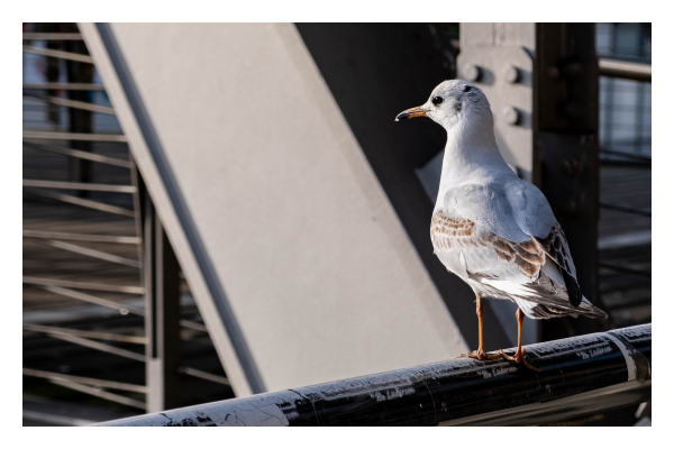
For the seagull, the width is 0.13 m.
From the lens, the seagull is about 1.20 m away.
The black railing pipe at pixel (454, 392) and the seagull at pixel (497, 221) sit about 0.20 m from each other.
